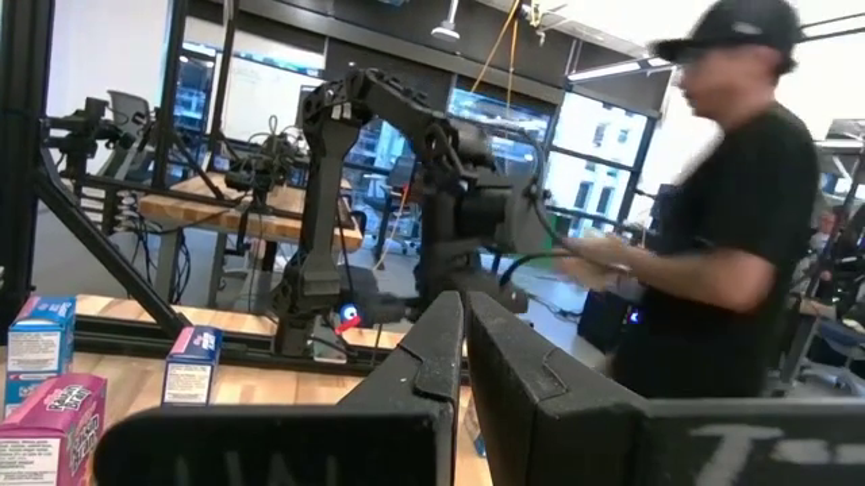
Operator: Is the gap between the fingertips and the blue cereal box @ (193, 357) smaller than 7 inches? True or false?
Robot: false
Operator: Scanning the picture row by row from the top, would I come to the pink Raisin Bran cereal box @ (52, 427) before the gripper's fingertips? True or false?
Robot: false
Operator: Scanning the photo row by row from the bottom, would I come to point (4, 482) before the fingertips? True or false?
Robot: true
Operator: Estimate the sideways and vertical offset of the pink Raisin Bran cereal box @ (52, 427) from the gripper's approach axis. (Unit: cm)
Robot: left: 27.3 centimetres, then down: 17.2 centimetres
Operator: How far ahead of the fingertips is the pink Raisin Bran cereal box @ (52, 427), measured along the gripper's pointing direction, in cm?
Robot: 14.1 centimetres
